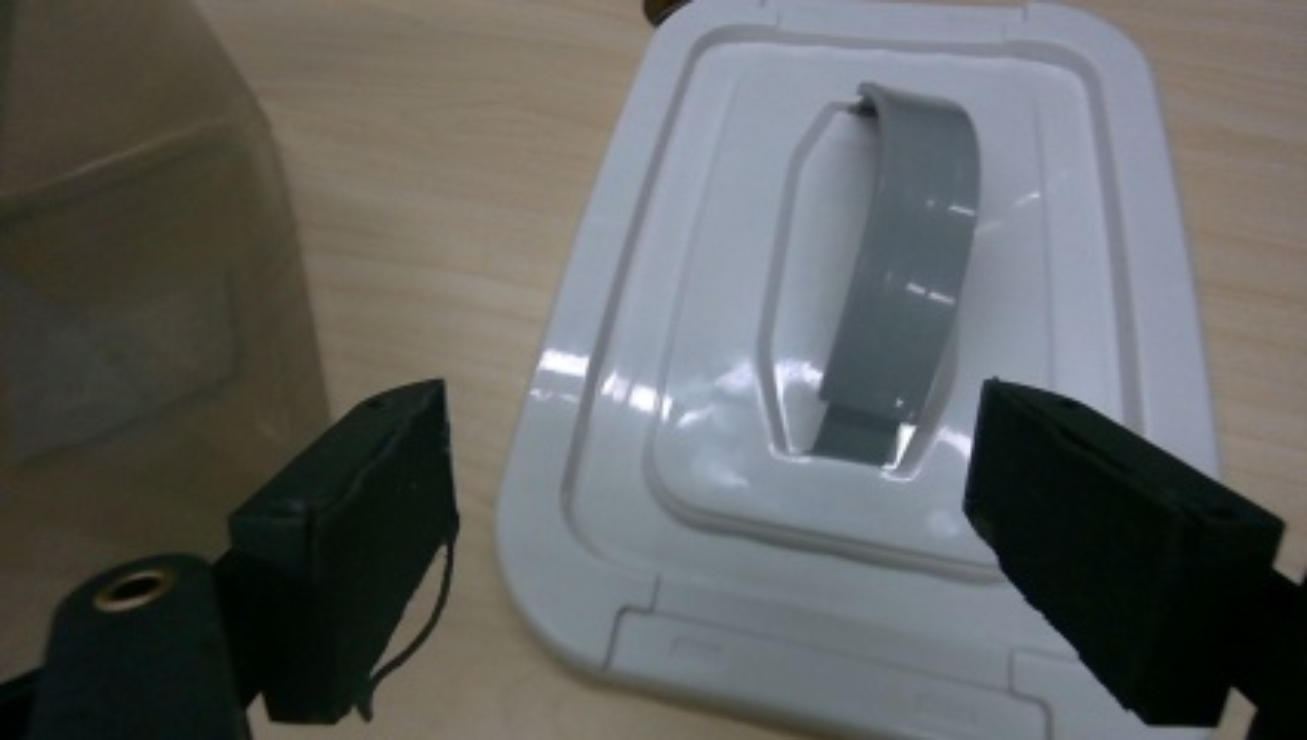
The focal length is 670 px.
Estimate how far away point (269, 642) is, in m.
0.065
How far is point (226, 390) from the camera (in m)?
0.207
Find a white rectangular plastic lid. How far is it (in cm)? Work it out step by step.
Position in the image: (664, 371)
Edge pixels: (540, 363), (1206, 375)
Size in the image = √((1206 - 540)² + (375 - 363)²) = 666 px
Physical size ≈ 17.5 cm
Depth = focal length × physical size / size in the image = 670 × 17.5 / 666 = 17.6 cm
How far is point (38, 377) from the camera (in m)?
0.217
